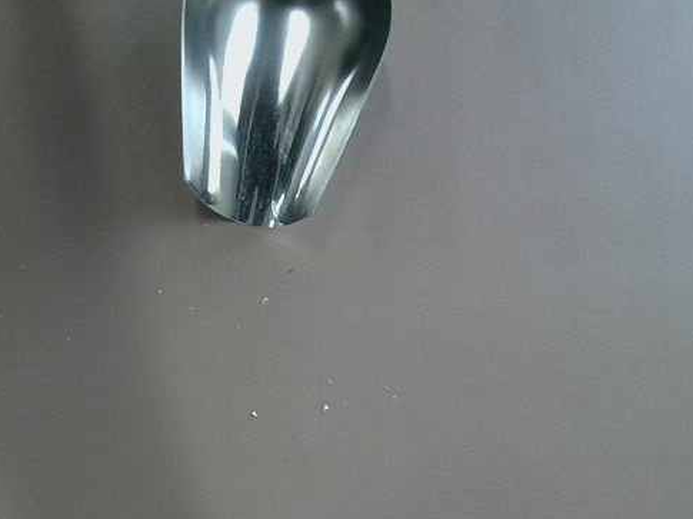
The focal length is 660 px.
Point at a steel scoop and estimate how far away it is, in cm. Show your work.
Position in the image: (296, 46)
Endpoints: (182, 112), (359, 112)
Size in pixels = 359 - 182 = 177 px
True size ~ 8.5 cm
Depth = focal length * true size / size in pixels = 660 * 8.5 / 177 = 31.7 cm
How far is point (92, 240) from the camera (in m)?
0.35
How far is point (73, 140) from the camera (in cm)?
34.1
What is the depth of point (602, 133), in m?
0.36
